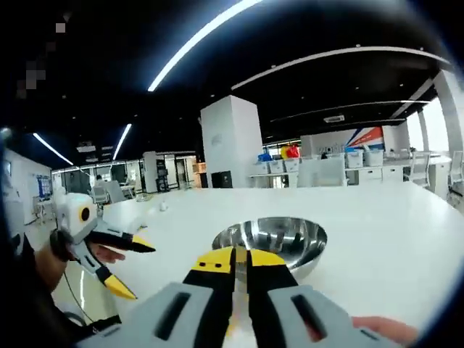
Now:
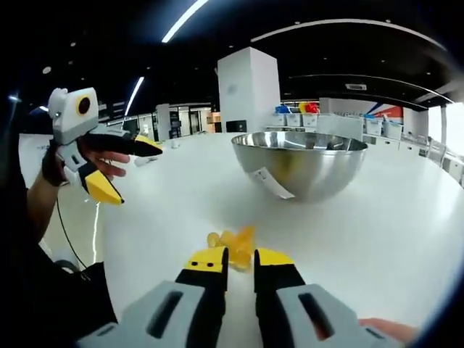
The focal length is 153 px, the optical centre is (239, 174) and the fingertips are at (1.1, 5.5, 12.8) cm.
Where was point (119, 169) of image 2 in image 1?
[119, 254]
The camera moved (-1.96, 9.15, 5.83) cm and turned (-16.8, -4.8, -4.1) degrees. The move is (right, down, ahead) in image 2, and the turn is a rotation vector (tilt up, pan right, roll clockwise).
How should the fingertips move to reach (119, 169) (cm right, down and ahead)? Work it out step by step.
In image 1: (119, 254)
Lens distortion: too large to triangulate
Depth by eye ~ 21.3 cm
Right of the camera ~ -21.6 cm
Down from the camera ~ -0.9 cm
Offset = (right, down, depth) - fingertips = (-21.6, -0.9, 21.3) - (1.1, 5.5, 12.8) = (-22.7, -6.4, 8.5) cm
Would closing now pinch that exact spot? no
